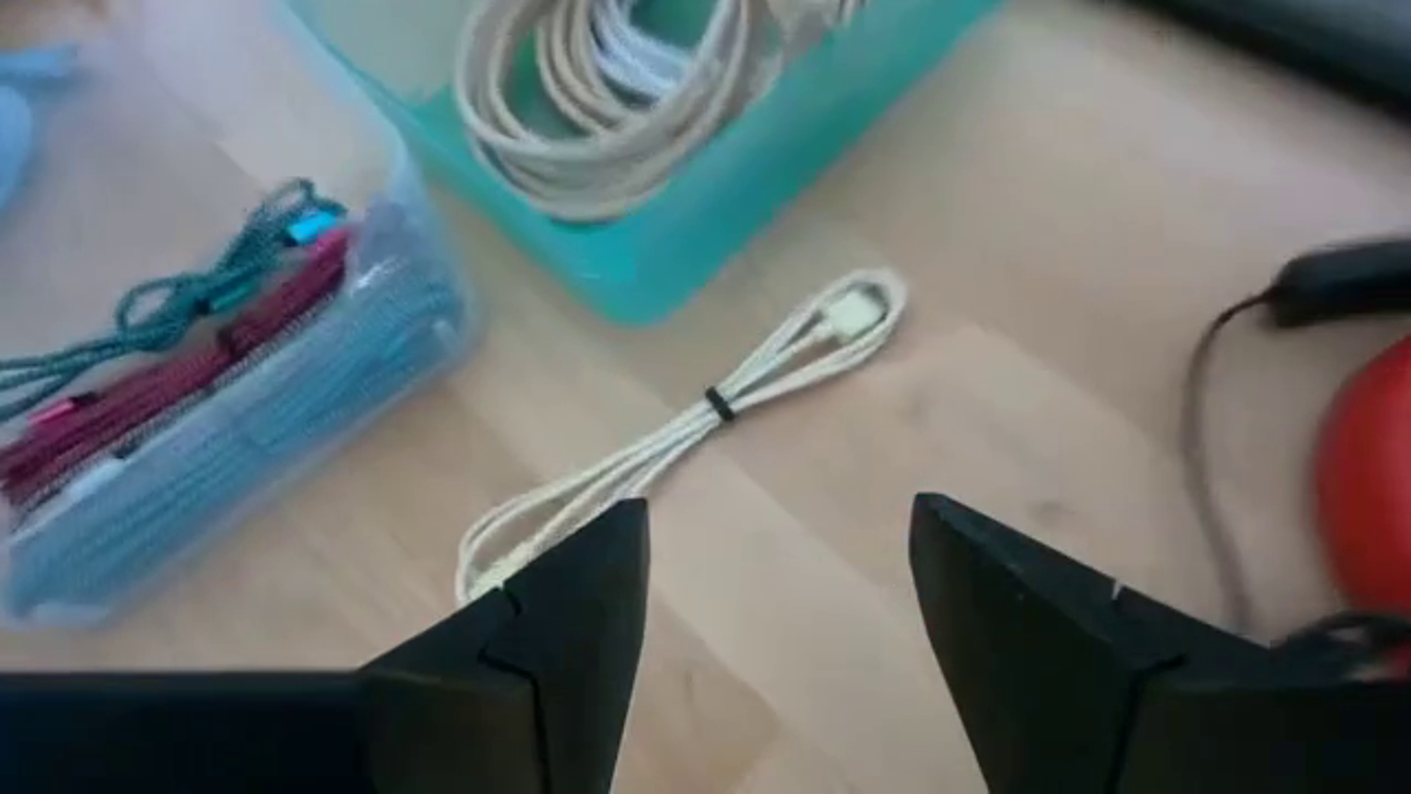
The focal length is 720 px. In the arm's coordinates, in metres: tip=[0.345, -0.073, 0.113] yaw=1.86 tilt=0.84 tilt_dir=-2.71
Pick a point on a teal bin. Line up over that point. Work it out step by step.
Teal bin: at (633, 263)
Where the gripper would land: (805, 644)
Gap right in the picture ≈ -0.045 m
Gap up in the picture ≈ 0.106 m
Picture right, in the arm's axes = (cos(yaw), sin(yaw)) = (cos(1.86), sin(1.86)) = (-0.285, 0.958)
Picture up, in the arm's axes = (-sin(yaw), cos(yaw)) = (-0.958, -0.285)
Move = gap right × picture right + gap up × picture up = -0.045 × (-0.285, 0.958) + 0.106 × (-0.958, -0.285) = (-0.089, -0.073) m
Goal = tip + move = (0.345, -0.073) + (-0.089, -0.073) = (0.256, -0.146) m
Distance to move = √((-0.089)² + (-0.073)²) = 0.115 m
Already lined up (within 0.02 m)? 0.115 ≥ 0.02, so no
